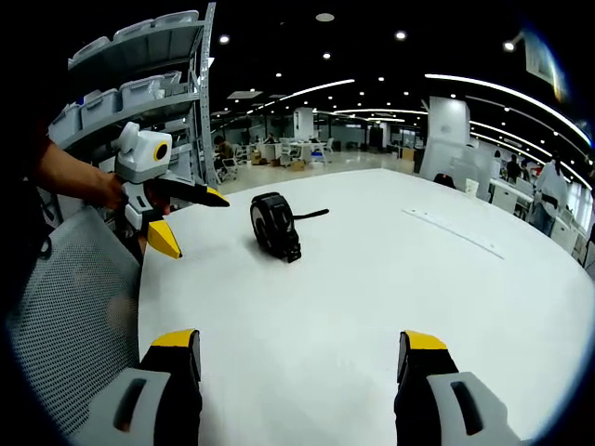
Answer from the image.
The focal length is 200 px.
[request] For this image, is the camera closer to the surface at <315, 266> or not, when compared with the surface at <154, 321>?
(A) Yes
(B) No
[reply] (B) No
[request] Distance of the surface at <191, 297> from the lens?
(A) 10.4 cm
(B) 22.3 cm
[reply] (B) 22.3 cm
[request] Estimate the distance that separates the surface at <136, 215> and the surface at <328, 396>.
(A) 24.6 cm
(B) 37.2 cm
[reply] (A) 24.6 cm
